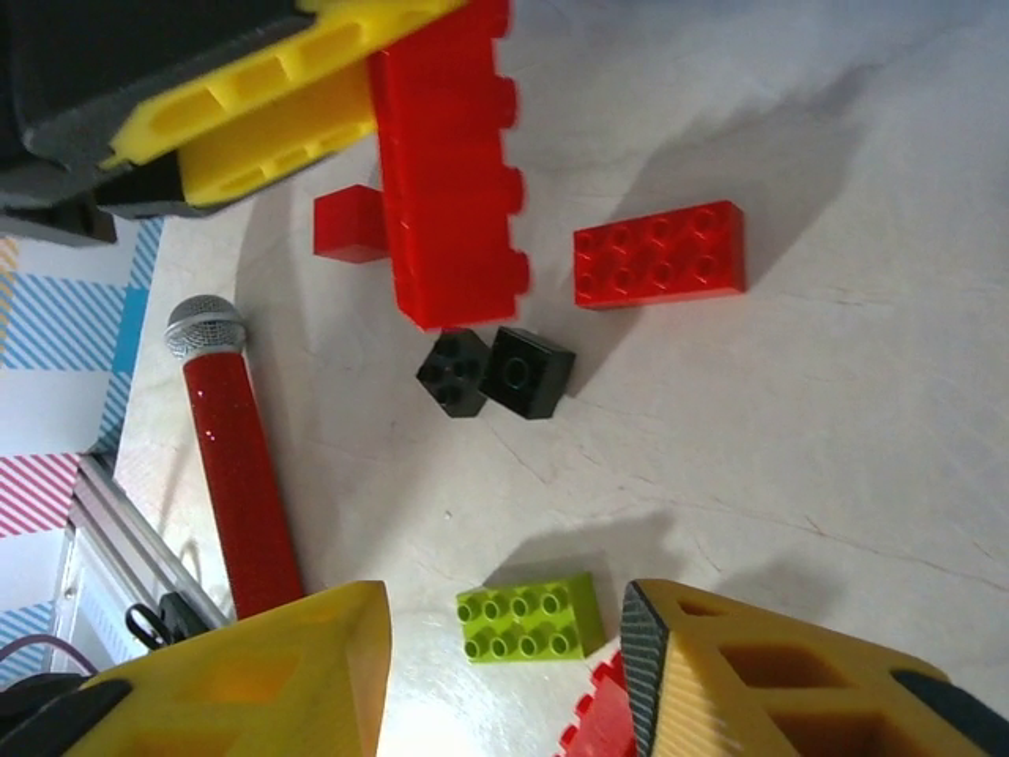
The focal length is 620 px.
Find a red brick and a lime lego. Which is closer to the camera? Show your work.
Red brick: at (659, 254), depth: about 23.1 cm
Lime lego: at (528, 619), depth: about 26.4 cm
Comparison: 23.1 < 26.4
Closer: red brick
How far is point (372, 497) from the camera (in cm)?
35.4
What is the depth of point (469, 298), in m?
0.114
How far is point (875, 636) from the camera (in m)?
0.204
